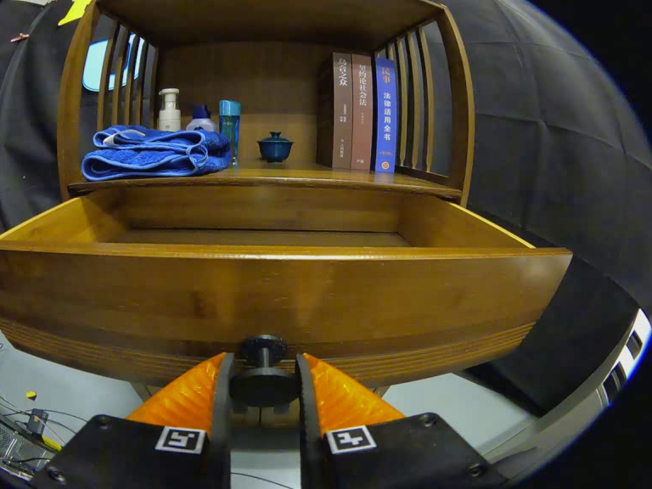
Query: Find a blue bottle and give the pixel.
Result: [229, 123]
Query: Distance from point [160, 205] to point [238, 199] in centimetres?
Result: 12.5 centimetres
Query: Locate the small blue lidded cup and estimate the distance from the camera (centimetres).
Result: [275, 147], 49.3 centimetres
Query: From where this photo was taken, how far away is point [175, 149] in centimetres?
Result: 27.6 centimetres
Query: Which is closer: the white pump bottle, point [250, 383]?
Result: Point [250, 383]
